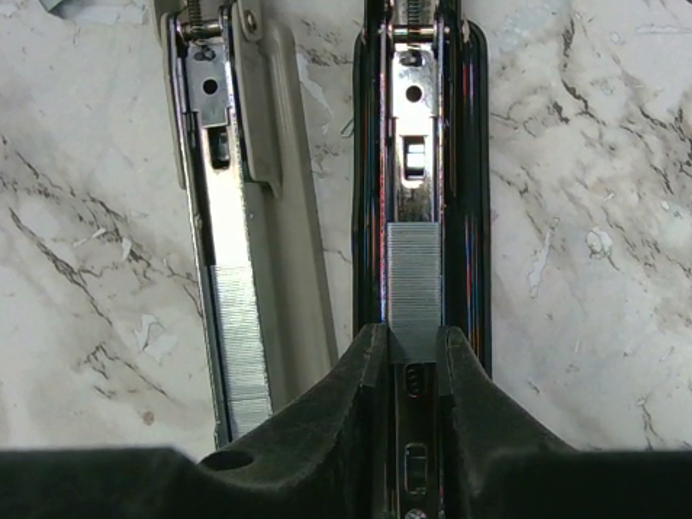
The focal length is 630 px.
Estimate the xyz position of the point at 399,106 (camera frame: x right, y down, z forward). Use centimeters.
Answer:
(1.4, -3.8, 15.4)

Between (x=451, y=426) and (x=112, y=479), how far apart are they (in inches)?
2.31

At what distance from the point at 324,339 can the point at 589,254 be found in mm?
81

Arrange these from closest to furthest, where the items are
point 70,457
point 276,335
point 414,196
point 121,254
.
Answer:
1. point 70,457
2. point 414,196
3. point 276,335
4. point 121,254

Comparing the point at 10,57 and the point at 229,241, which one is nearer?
the point at 229,241

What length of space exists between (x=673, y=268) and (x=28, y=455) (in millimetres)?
172

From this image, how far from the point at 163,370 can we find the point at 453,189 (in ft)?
0.36

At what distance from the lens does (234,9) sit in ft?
0.54

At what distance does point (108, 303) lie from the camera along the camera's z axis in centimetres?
20.9

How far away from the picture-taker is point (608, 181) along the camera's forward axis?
171 millimetres

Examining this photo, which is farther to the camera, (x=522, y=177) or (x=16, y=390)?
(x=16, y=390)

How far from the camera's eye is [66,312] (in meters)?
0.21

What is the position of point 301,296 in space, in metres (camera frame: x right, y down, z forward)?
(-0.012, 0.011, 0.184)

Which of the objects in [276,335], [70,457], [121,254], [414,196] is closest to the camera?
[70,457]

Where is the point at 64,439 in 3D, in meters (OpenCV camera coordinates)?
(-0.089, 0.058, 0.217)

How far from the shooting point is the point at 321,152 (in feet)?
0.62

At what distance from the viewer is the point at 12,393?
0.722 ft

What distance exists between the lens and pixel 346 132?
0.19 m

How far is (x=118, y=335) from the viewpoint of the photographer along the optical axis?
210mm

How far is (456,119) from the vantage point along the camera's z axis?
160mm

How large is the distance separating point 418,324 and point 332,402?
56 mm

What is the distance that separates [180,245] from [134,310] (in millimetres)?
26

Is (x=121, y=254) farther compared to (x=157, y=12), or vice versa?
(x=121, y=254)
